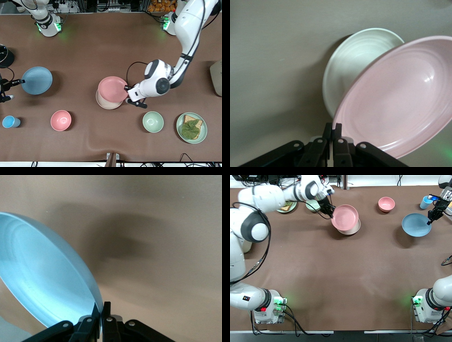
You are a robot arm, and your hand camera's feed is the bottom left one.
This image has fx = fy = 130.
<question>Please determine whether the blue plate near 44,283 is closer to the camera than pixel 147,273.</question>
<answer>Yep.</answer>
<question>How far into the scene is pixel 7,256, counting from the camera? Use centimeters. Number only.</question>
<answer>19.4</answer>
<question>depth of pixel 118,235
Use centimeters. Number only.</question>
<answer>24.0</answer>
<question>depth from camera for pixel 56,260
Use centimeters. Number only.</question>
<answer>17.1</answer>
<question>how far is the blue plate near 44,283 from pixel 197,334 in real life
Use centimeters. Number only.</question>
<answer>33.1</answer>
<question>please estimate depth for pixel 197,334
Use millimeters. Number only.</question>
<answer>293</answer>
